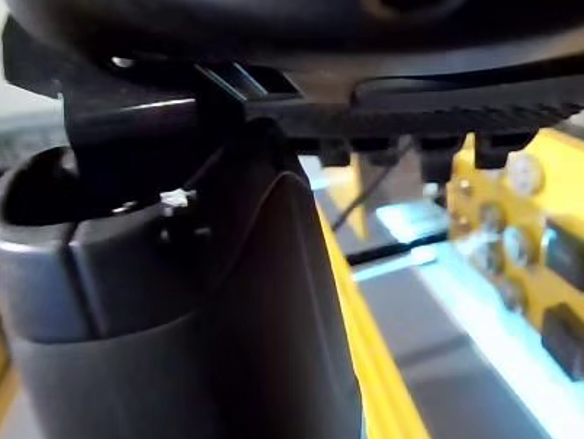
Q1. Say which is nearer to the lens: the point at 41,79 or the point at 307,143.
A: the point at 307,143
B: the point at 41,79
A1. B

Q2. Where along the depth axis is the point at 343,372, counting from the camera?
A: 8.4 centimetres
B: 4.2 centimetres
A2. A

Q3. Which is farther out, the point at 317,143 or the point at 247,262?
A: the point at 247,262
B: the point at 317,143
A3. B

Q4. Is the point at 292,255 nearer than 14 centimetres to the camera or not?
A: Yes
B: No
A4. A

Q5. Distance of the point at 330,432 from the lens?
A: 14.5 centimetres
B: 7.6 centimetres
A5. B

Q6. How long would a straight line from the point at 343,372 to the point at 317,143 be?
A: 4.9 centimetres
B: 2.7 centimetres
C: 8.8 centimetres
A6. A

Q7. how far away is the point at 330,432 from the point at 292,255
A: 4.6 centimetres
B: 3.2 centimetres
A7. B

